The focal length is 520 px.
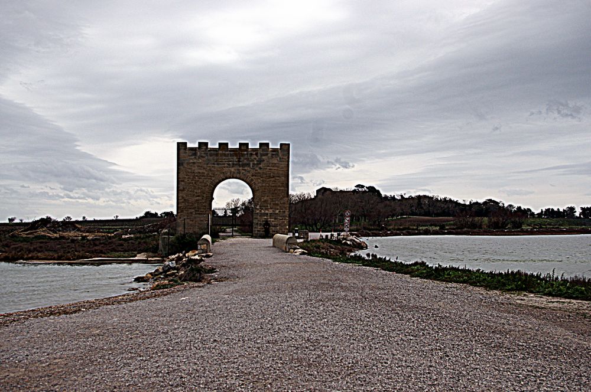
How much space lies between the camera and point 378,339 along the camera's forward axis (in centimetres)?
599

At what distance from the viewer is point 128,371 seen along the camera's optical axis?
195 inches

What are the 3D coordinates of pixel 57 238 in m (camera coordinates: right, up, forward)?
(-14.46, -2.57, 31.88)

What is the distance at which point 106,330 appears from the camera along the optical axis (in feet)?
22.0

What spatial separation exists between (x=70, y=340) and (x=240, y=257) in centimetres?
1061

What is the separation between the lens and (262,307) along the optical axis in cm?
799

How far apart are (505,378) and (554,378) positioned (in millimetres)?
436

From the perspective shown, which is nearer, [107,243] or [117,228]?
[107,243]

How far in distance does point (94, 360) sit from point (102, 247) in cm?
2307

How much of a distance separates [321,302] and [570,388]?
4274 mm

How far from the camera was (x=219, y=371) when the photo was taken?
489cm

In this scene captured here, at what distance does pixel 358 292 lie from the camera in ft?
30.8

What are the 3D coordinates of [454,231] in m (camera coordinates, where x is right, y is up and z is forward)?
(17.49, -3.86, 57.59)

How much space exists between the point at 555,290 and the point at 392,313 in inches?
151

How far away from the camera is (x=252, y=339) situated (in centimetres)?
602

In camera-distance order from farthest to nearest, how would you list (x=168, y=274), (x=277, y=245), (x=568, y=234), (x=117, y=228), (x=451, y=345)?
1. (x=568, y=234)
2. (x=117, y=228)
3. (x=277, y=245)
4. (x=168, y=274)
5. (x=451, y=345)

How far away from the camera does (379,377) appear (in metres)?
4.72

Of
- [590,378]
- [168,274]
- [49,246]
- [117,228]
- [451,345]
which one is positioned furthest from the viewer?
[117,228]

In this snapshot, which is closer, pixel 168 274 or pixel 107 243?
pixel 168 274

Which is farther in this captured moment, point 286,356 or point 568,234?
point 568,234

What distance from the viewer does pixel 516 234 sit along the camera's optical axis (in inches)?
2211

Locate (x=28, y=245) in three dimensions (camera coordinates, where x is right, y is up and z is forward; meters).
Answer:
(-14.05, -2.63, 27.61)

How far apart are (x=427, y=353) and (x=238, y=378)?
201 cm
